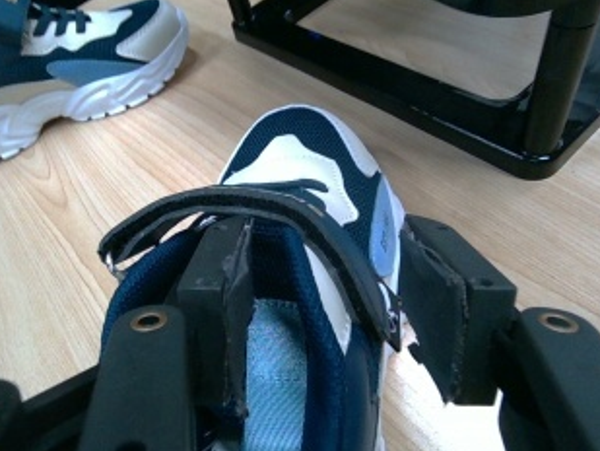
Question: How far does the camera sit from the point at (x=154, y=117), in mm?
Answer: 313 millimetres.

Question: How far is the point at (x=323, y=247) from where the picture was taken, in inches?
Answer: 4.0 inches.

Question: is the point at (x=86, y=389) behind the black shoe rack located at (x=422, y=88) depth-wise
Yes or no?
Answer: No.

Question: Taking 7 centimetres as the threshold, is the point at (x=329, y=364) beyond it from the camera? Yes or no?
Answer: Yes.

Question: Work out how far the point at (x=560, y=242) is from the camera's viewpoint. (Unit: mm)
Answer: 187 millimetres.

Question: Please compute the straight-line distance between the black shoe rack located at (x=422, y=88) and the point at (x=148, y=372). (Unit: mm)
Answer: 233 millimetres.

